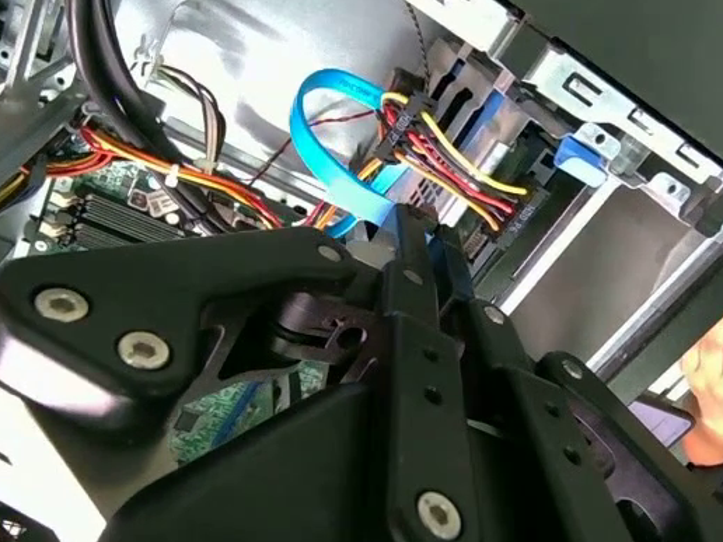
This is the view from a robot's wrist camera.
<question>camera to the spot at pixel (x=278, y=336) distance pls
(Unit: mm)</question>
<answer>109</answer>
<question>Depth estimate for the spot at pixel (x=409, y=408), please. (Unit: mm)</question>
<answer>78</answer>
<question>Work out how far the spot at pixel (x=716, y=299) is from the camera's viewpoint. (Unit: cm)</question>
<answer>19</answer>
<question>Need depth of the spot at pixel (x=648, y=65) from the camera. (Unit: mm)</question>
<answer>149</answer>
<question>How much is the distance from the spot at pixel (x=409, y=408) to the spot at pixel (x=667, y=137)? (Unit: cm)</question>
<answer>14</answer>
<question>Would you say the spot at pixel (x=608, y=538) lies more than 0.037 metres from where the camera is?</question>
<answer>Yes.</answer>
